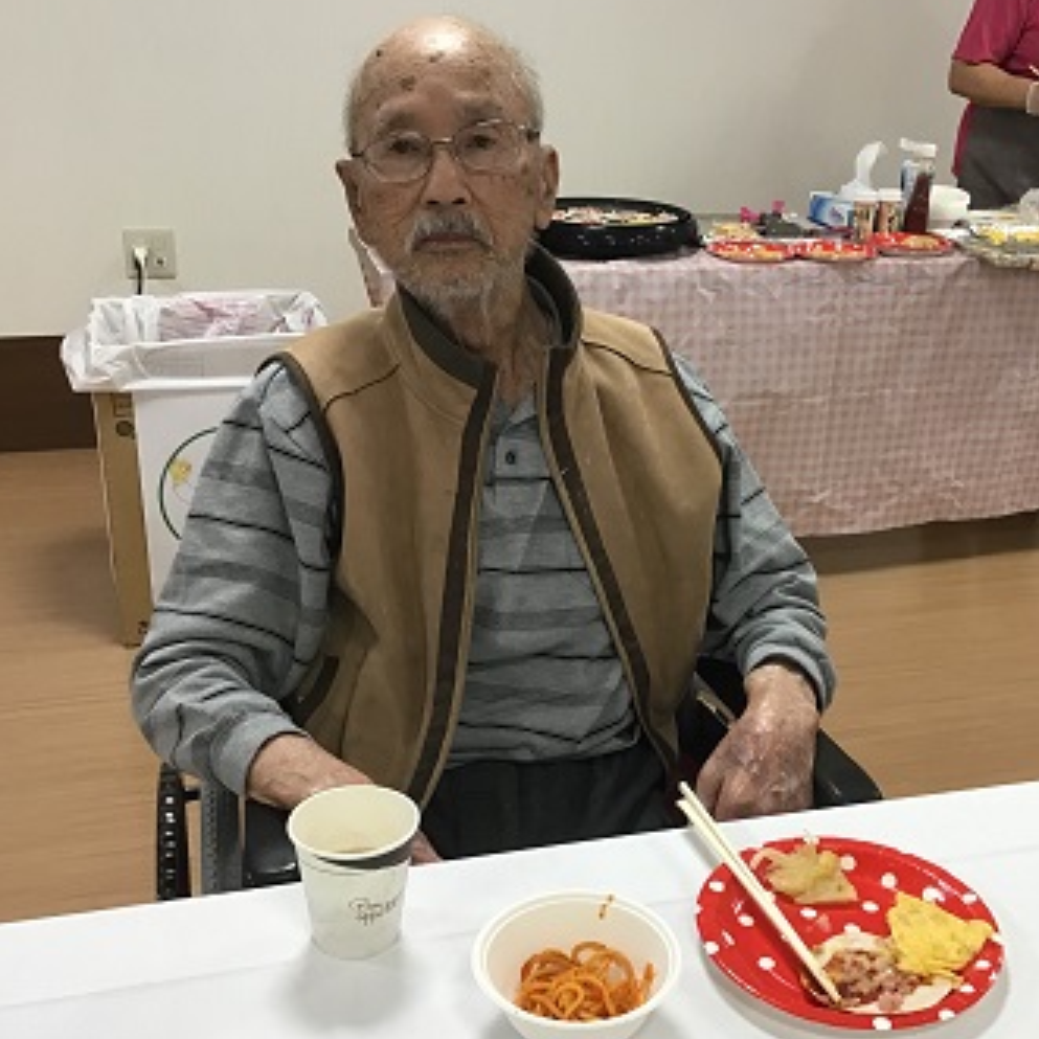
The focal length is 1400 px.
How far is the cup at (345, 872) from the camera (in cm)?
82.0
